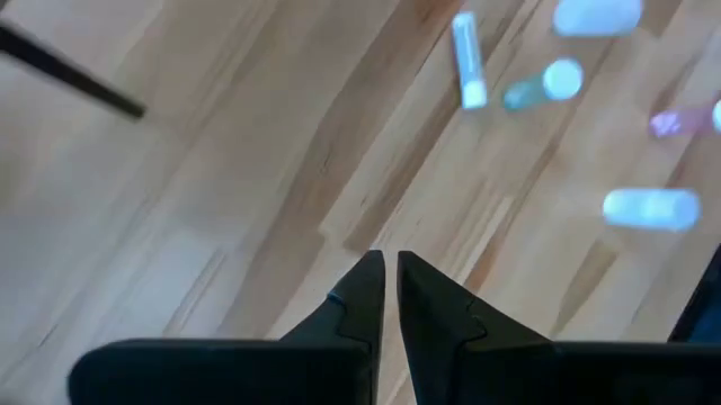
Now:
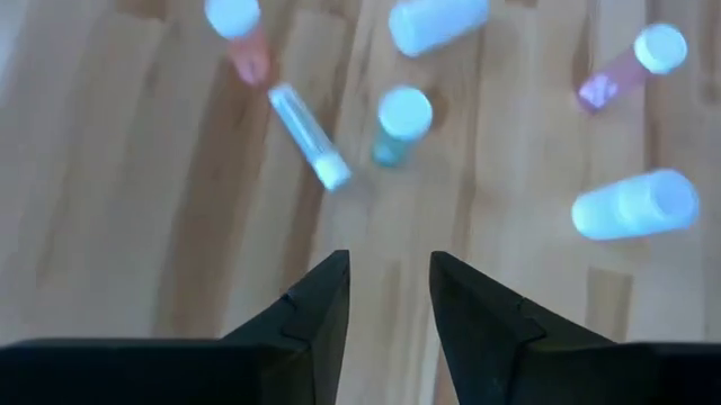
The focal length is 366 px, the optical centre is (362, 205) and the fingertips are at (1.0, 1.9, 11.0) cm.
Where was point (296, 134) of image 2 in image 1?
[462, 55]
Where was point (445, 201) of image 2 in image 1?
[531, 154]
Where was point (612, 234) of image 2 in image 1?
[624, 222]
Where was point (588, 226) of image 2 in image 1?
[611, 211]
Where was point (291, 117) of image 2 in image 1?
[465, 40]
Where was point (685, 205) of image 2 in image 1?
[687, 218]
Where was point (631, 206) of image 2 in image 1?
[653, 207]
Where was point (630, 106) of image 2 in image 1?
[677, 144]
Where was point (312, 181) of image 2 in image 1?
[455, 96]
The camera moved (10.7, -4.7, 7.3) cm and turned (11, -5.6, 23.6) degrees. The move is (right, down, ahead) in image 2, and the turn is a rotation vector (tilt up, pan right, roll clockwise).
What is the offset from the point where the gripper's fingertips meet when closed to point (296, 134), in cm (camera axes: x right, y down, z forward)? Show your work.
In image 1: (462, 55)
Lens distortion: small
With the camera's turn undone = (462, 55) rotated by (-11, 5.6, -23.6) degrees = (440, 95)
Shift in x = 440 - 296 = 144 px
Pixels from centre = 440 - 362 = 78 px
Depth = (focal length * move right - pixels from centre * move ahead) / shift = (366 * 10.7 - 78 * 7.3) / 144 = (3916.2 - 569.4) / 144 = 3346.8 / 144 = 23.2 cm
Right of the camera = (x - centre x) * depth / focal length = (296 - 362) * 23.2 / 366 = -4.2 cm
Down from the camera = (y - centre y) * depth / focal length = (134 - 205) * 23.2 / 366 = -4.5 cm
From the fingertips = (right, down, depth) - fingertips = (-4.2, -4.5, 23.2) - (1.0, 1.9, 11.0) = (-5.2, -6.4, 12.2) cm
Is that point where the fingertips would close? no
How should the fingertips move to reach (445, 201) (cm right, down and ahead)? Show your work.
In image 1: (531, 154)
Lens distortion: small
With the camera's turn undone = (531, 154) rotated by (-11, 5.6, -23.6) degrees = (549, 150)
Shift in x = 549 - 445 = 104 px
Pixels from centre = 549 - 362 = 187 px
Depth = (focal length * move right - pixels from centre * move ahead) / shift = (366 * 10.7 - 187 * 7.3) / 104 = (3916.2 - 1365.1) / 104 = 2551.1 / 104 = 24.5 cm
Right of the camera = (x - centre x) * depth / focal length = (445 - 362) * 24.5 / 366 = 5.6 cm
Down from the camera = (y - centre y) * depth / focal length = (201 - 205) * 24.5 / 366 = -0.3 cm
From the fingertips = (right, down, depth) - fingertips = (5.6, -0.3, 24.5) - (1.0, 1.9, 11.0) = (4.6, -2.2, 13.5) cm
Is that point where the fingertips would close? no
